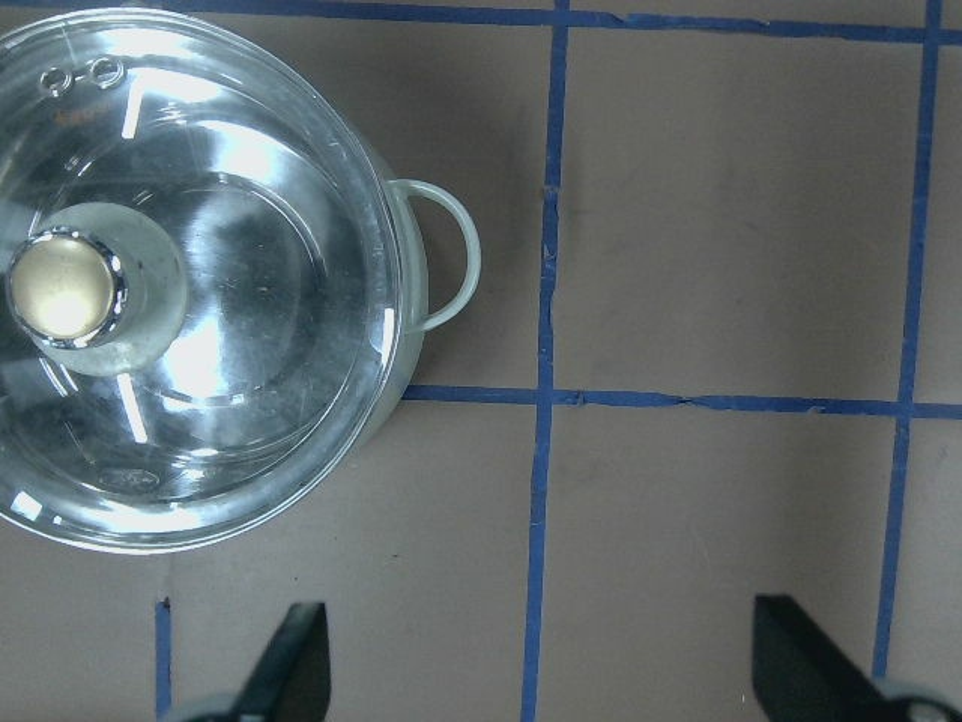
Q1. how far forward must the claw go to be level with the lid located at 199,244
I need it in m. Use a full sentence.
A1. In the pointing direction, the distance still to close between the jaws and the lid located at 199,244 is 0.248m.

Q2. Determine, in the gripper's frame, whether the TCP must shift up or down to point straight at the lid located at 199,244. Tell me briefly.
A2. The gripper should go up.

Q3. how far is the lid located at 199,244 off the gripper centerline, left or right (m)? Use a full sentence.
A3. The side offset from the fingertips to the lid located at 199,244 works out to 0.176m left.

